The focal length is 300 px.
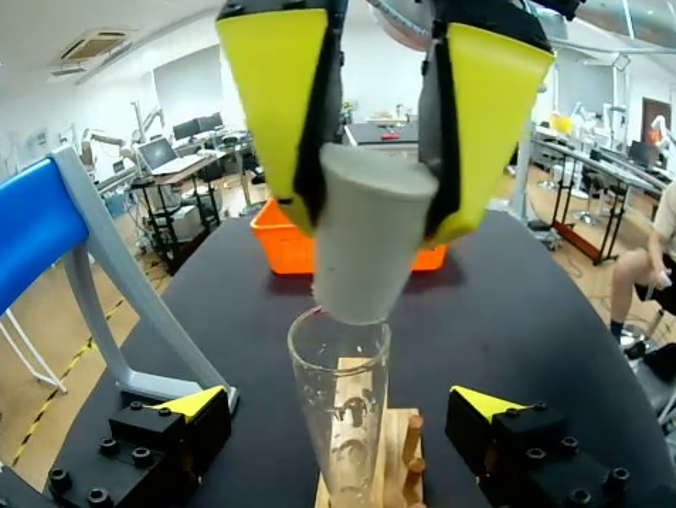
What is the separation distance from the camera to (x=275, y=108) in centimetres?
6.3

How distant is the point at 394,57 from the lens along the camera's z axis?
4.148 meters

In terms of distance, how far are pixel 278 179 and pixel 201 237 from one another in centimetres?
262.5

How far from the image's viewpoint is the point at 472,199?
6.5 centimetres

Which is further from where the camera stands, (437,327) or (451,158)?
(437,327)

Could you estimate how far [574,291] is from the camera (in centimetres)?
36.3

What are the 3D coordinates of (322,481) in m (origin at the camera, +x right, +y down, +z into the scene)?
(-0.012, 0.173, 0.182)

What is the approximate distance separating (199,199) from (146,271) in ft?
2.518

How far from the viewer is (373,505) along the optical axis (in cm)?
15.7

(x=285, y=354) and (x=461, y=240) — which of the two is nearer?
(x=285, y=354)

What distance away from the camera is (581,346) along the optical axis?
0.889 ft

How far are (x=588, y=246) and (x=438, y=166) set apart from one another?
2.624 m

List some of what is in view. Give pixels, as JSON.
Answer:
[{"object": "grey stopper", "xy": [362, 244]}, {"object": "clear test tube", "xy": [339, 409]}]

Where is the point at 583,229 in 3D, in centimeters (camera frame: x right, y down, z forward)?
(242.9, -31.5, 225.5)

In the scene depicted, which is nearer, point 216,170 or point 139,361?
point 139,361

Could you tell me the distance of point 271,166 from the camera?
0.066m

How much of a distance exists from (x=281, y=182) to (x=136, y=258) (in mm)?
2991

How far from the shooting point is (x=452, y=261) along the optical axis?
1.514ft
